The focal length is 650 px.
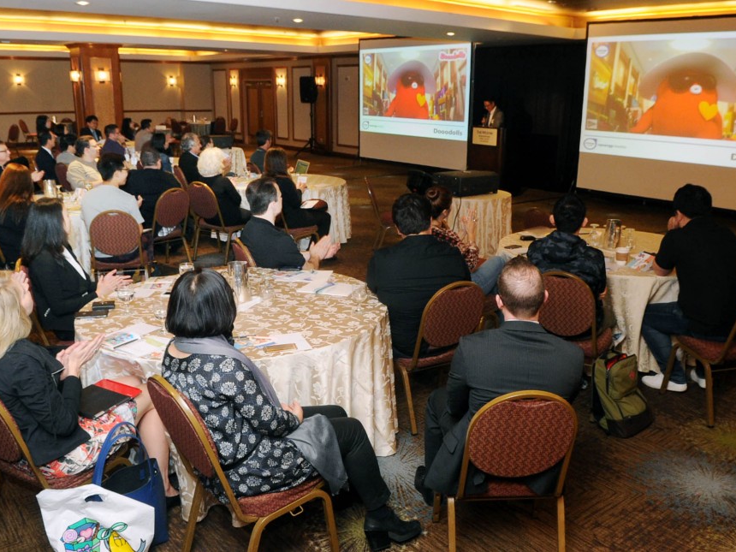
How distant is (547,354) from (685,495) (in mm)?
1335

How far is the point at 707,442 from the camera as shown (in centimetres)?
333

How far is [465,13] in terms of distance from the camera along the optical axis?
28.6ft

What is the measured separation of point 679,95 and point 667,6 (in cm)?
133

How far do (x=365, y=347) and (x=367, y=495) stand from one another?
2.14ft

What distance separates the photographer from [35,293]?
11.3 ft

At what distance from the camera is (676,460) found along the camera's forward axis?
3148 millimetres

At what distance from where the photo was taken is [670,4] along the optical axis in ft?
29.8

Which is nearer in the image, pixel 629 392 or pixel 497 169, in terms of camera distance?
pixel 629 392

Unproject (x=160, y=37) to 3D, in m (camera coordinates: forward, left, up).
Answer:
(13.26, 4.22, 4.86)

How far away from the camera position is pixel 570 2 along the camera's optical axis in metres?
9.16

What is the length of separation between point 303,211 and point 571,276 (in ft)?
11.3

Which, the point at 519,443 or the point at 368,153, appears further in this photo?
the point at 368,153

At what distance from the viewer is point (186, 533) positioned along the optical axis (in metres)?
2.43

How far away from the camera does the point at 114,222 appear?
4.83m

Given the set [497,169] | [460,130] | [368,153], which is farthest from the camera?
[368,153]

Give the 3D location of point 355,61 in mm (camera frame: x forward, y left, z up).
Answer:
(15703, 299, 5204)

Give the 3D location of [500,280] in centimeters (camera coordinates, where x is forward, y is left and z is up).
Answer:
(227, -47, -2)

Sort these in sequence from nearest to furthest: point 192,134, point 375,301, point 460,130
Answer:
point 375,301 → point 192,134 → point 460,130

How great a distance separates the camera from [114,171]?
5.39m

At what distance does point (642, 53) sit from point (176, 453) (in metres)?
9.25

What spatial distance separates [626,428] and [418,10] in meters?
6.35

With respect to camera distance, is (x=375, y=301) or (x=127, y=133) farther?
(x=127, y=133)
